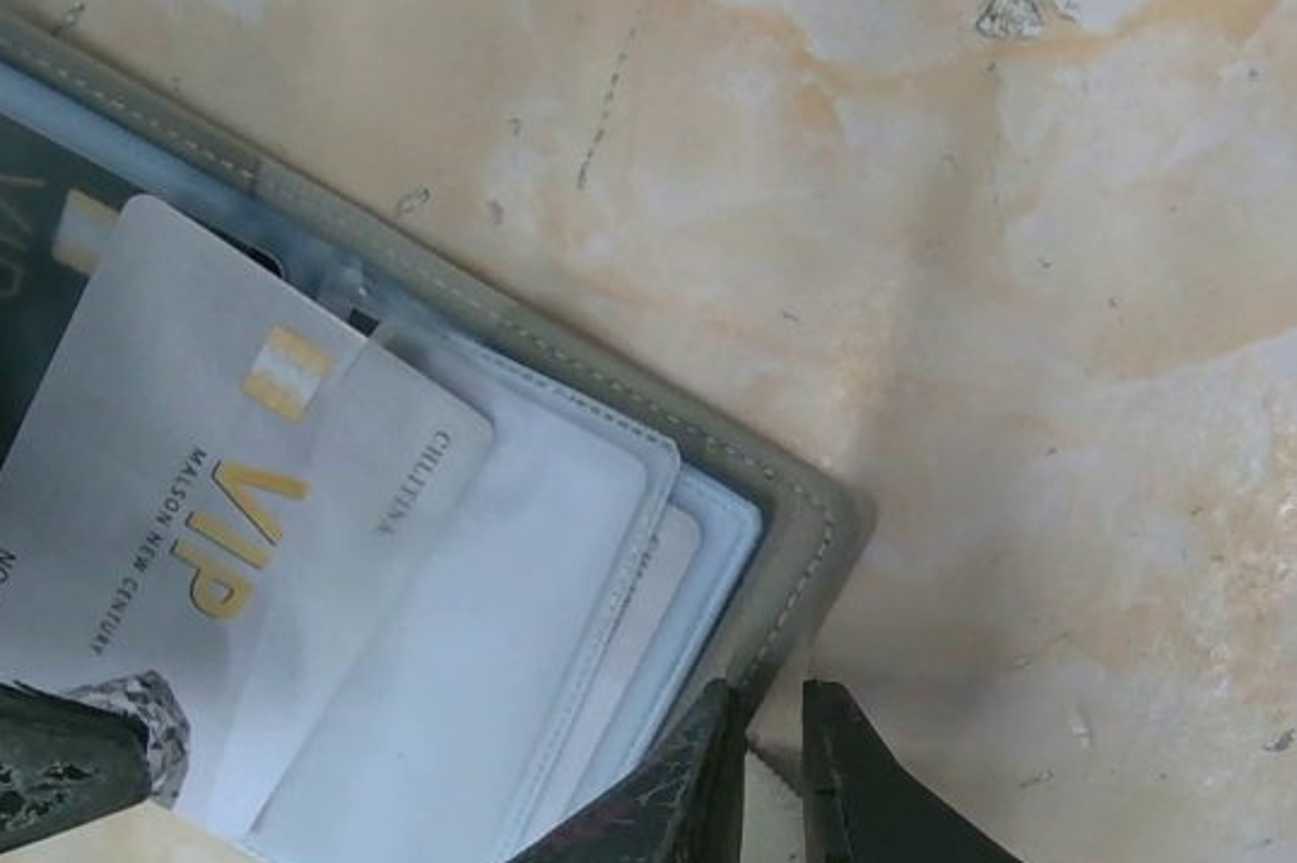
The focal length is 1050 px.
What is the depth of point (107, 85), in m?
0.153
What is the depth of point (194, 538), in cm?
14.7
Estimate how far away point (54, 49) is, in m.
0.154
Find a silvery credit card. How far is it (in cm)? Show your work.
Pixel: (237, 471)
Edges: (25, 420), (373, 628)
Apparent size = √((373 - 25)² + (628 - 420)²) = 405 px
Actual size ≈ 5.4 cm
Depth = focal length × actual size / apparent size = 1050 × 5.4 / 405 = 14.0 cm
